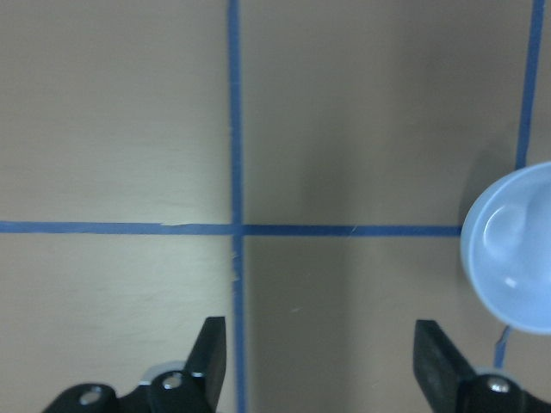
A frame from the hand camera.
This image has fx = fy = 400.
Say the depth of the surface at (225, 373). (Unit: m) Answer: 0.132 meters
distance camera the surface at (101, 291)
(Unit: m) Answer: 0.405 meters
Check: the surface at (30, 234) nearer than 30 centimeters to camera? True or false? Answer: false
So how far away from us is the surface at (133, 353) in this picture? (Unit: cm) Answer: 41.5 centimeters
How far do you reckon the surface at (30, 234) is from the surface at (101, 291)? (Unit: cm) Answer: 9.0 centimeters
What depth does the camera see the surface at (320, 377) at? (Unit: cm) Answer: 41.3 centimeters
